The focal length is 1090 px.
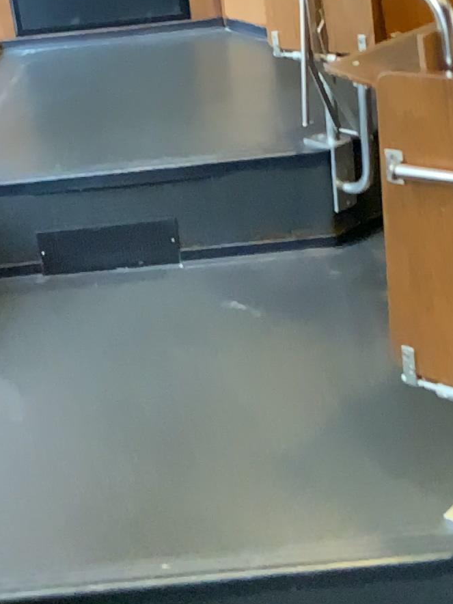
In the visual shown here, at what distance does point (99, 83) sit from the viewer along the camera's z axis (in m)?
2.91

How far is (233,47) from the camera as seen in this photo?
3126mm

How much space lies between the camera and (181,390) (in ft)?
6.27

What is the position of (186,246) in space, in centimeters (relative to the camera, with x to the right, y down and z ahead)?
(-9, -12, 238)

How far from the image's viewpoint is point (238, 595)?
1.53 metres

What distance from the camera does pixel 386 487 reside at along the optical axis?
1.61 meters

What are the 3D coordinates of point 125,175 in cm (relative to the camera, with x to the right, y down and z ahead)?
(-22, -27, 233)

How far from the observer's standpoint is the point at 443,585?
1.53 meters

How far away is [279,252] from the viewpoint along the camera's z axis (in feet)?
7.73

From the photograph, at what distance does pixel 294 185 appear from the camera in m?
2.33

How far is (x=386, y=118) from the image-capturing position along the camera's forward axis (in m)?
1.29
